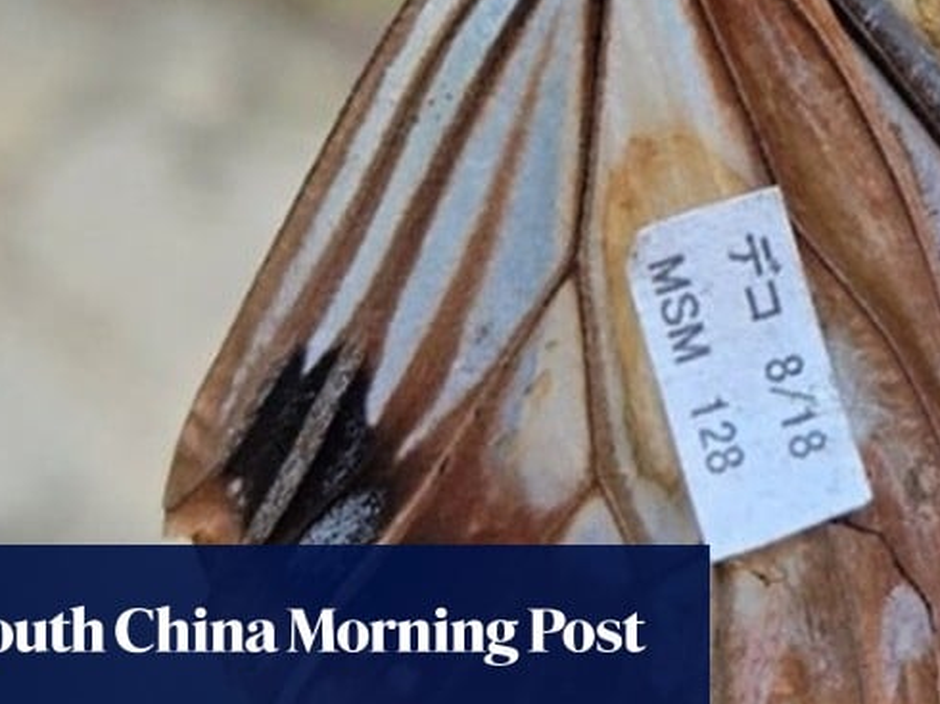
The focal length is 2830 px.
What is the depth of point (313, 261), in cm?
11.1
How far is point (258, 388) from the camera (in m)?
0.111
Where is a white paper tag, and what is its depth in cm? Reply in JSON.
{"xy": [745, 373], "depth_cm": 11.0}
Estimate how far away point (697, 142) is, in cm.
11.2
